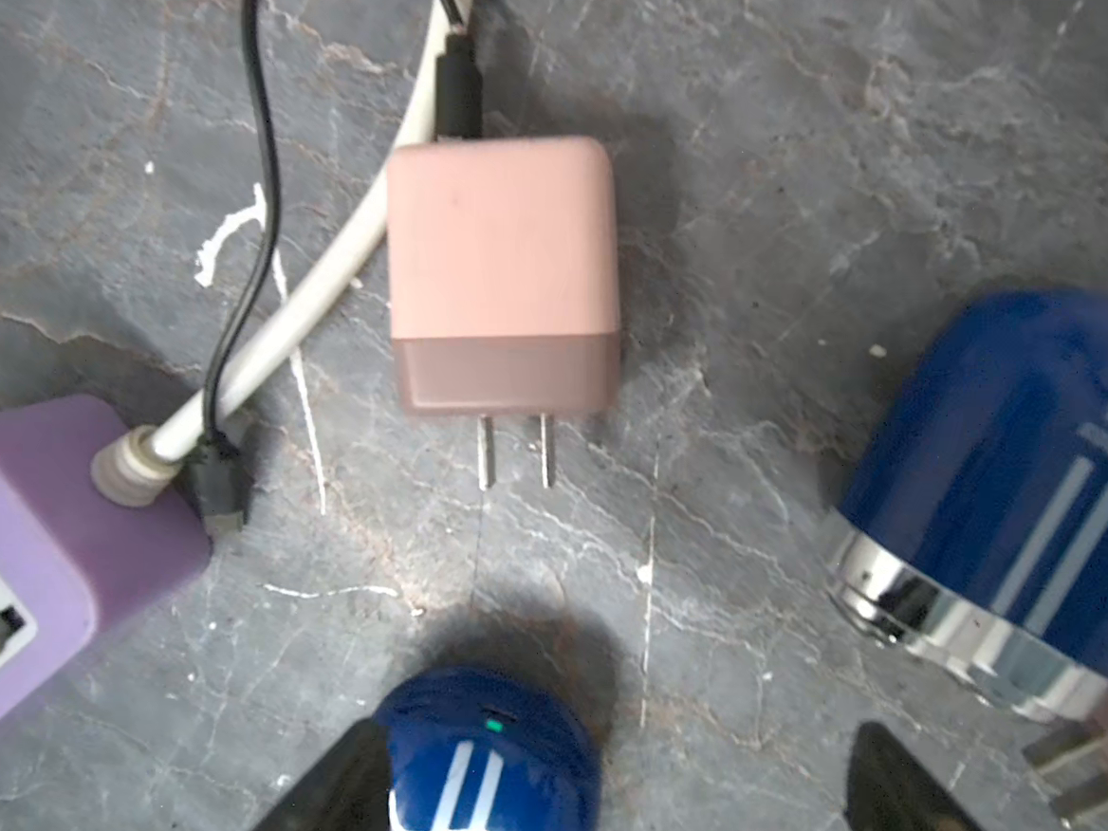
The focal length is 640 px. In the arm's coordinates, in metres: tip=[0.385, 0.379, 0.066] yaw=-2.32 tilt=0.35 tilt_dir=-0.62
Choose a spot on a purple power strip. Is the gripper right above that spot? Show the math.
Purple power strip: pixel (86, 560)
Where the gripper would land: (640, 593)
Error right in the picture: about -0.107 m
Error up in the picture: about 0.015 m
Picture right, in the arm's axes = (cos(yaw), sin(yaw)) = (cos(-2.32), sin(-2.32)) = (-0.681, -0.732)
Picture up, in the arm's axes = (-sin(yaw), cos(yaw)) = (0.732, -0.681)
Move = error right * picture right + error up * picture up = -0.107 * (-0.681, -0.732) + 0.015 * (0.732, -0.681) = (0.084, 0.068) m
Target = tip + move = (0.385, 0.379) + (0.084, 0.068) = (0.469, 0.447) m
Distance to move = sqrt(0.084^2 + 0.068^2) = 0.108 m
Lined up (within 0.02 m)? 0.108 >= 0.02, so no
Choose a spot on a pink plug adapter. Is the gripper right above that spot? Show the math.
Pink plug adapter: pixel (498, 208)
Where the gripper would land: (640, 593)
Error right in the picture: about -0.026 m
Error up in the picture: about 0.077 m
Picture right, in the arm's axes = (cos(yaw), sin(yaw)) = (cos(-2.32), sin(-2.32)) = (-0.681, -0.732)
Picture up, in the arm's axes = (-sin(yaw), cos(yaw)) = (0.732, -0.681)
Move = error right * picture right + error up * picture up = -0.026 * (-0.681, -0.732) + 0.077 * (0.732, -0.681) = (0.074, -0.033) m
Target = tip + move = (0.385, 0.379) + (0.074, -0.033) = (0.459, 0.346) m
Distance to move = sqrt(0.074^2 + (-0.033)^2) = 0.081 m
Lined up (within 0.02 m)? 0.081 >= 0.02, so no
